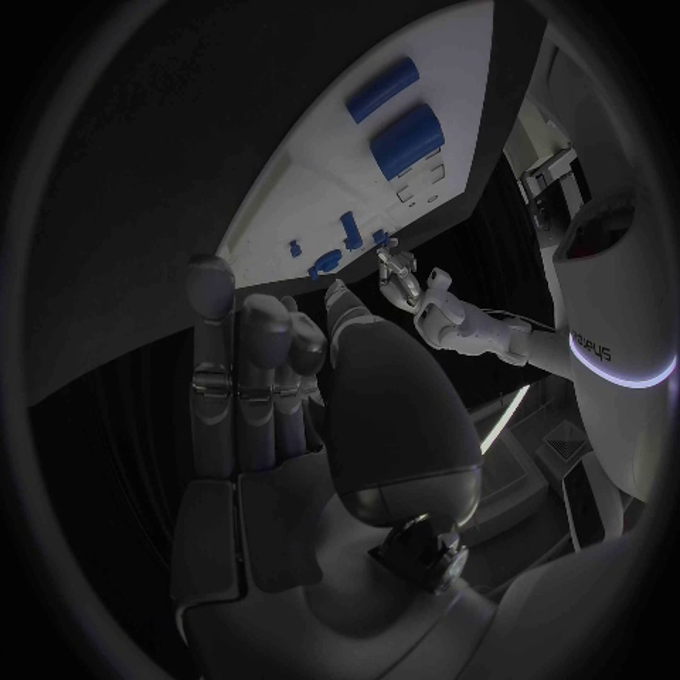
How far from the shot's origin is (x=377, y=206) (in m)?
0.241

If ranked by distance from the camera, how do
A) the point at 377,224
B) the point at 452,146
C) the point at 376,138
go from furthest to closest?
the point at 377,224
the point at 452,146
the point at 376,138

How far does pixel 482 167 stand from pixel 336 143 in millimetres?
323

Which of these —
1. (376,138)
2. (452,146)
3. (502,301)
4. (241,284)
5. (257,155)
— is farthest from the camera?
(502,301)

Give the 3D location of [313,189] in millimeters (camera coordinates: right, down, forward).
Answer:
(-19, -107, 150)

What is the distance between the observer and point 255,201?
4.99 inches

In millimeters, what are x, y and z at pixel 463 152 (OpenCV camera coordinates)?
(171, -199, 173)

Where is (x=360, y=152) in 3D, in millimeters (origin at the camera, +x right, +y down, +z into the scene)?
(21, -125, 130)

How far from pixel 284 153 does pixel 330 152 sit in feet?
0.125

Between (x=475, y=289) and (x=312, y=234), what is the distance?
1.409 m

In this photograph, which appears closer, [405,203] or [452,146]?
[452,146]

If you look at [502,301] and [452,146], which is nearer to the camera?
[452,146]

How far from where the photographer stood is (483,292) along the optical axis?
1.160 metres

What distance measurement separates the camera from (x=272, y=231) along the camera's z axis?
0.174 m

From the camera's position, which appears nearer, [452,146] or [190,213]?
[190,213]

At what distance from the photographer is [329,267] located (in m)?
0.358

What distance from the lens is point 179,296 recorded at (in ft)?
0.607

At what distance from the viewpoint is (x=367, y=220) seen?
271mm

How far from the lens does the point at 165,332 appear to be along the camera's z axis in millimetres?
232

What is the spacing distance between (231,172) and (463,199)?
1.709 feet

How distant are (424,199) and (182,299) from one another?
1.254 feet

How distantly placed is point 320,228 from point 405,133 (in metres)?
0.144

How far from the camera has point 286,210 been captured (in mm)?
156
